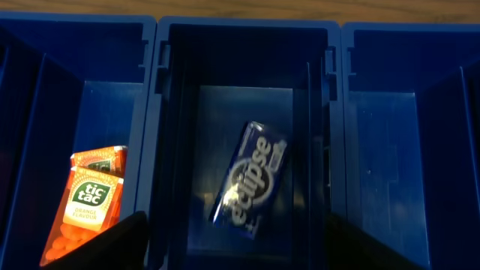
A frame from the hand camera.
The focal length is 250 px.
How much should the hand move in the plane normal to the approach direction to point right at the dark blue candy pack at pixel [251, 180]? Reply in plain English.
Move 0.7 cm right and 3.2 cm down.
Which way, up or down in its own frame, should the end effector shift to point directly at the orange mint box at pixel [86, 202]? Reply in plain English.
It's down in the gripper's frame.
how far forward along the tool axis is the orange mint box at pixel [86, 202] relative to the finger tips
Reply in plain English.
Still 3.9 cm.
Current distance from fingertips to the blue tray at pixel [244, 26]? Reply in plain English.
Close to 9.6 cm.
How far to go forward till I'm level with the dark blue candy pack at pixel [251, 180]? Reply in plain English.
6.2 cm in the pointing direction.
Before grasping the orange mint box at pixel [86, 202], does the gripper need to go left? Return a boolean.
True
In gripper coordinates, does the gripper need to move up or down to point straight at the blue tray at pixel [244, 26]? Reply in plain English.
Move up.
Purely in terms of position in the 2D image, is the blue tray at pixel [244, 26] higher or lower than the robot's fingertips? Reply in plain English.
In the 2D image, the blue tray at pixel [244, 26] appears higher than the robot's fingertips.
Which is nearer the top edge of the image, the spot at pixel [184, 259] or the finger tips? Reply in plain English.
The finger tips are closer to the top edge than the spot at pixel [184, 259].
